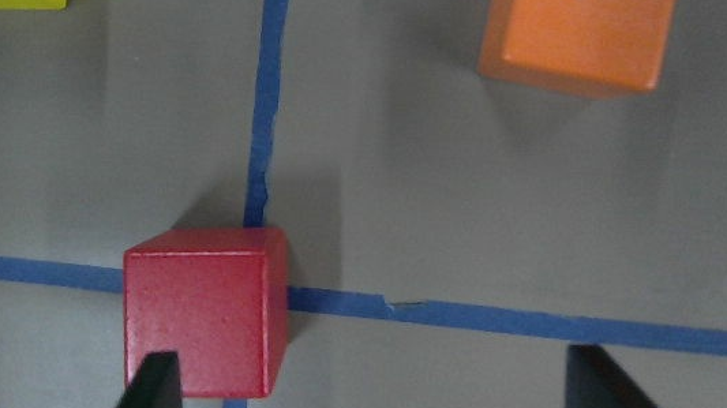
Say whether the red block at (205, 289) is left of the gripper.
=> yes
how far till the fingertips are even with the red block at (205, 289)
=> 4.8 cm
